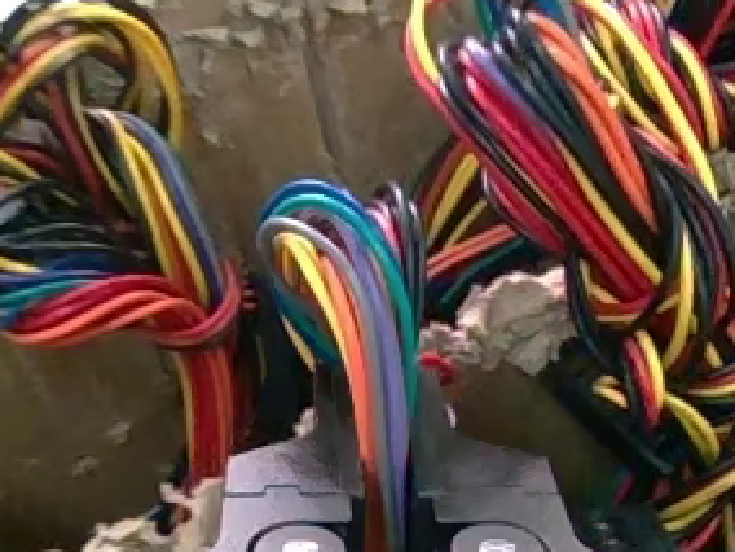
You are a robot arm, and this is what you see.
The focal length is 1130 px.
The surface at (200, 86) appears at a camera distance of 0.24 m.
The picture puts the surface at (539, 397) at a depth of 0.19 m.
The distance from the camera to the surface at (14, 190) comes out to 0.20 m.
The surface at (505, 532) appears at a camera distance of 0.11 m.
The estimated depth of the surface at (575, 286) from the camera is 0.17 m.
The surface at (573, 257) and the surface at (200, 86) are 0.10 m apart.
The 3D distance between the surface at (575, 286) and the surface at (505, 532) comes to 0.07 m.
